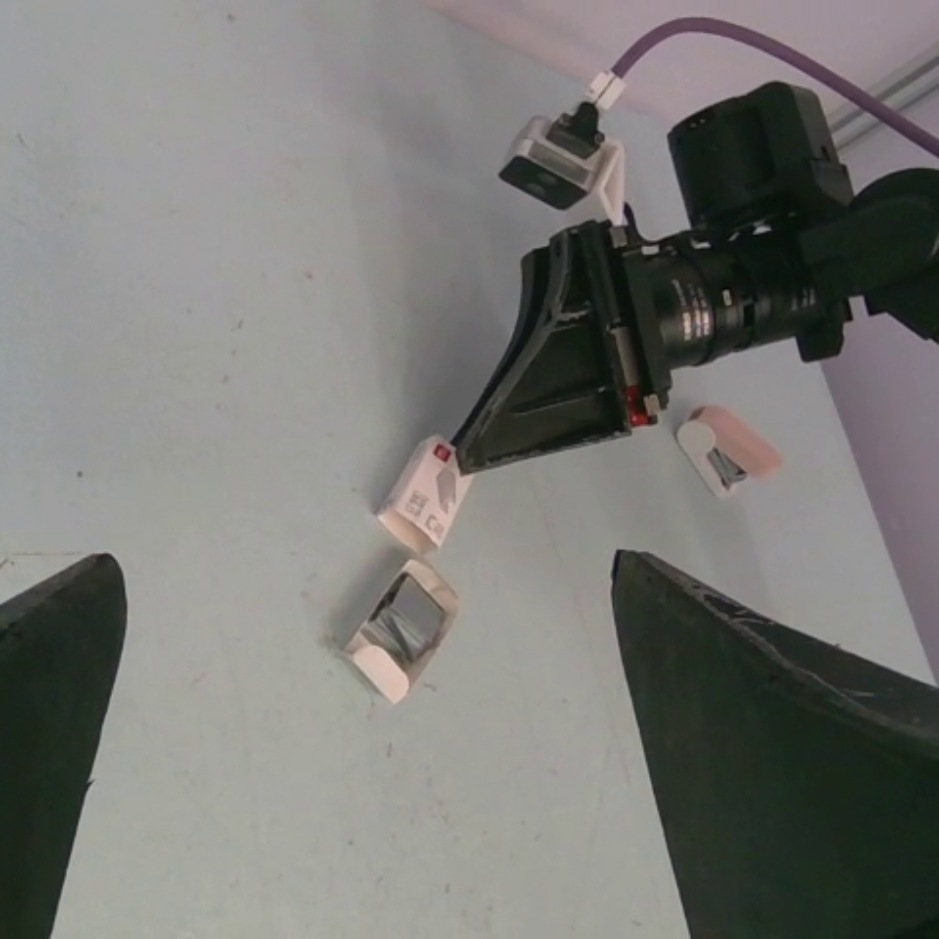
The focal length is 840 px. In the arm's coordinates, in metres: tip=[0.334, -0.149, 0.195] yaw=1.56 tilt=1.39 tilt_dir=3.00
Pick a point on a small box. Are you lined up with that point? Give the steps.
Small box: pixel (421, 507)
Spot straight below the gripper: (53, 726)
Error right in the image ≈ 0.153 m
Error up in the image ≈ 0.117 m
Image right, in the arm's axes = (cos(yaw), sin(yaw)) = (cos(1.56), sin(1.56)) = (0.011, 1.000)
Image up, in the arm's axes = (-sin(yaw), cos(yaw)) = (-1.000, 0.011)
Move = error right × image right + error up × image up = 0.153 × (0.011, 1.000) + 0.117 × (-1.000, 0.011) = (-0.115, 0.154) m
Target = tip + move = (0.334, -0.149) + (-0.115, 0.154) = (0.219, 0.005) m
Length of the move = √((-0.115)² + 0.154²) = 0.192 m
Lined up (within 0.02 m)? 0.192 ≥ 0.02, so no
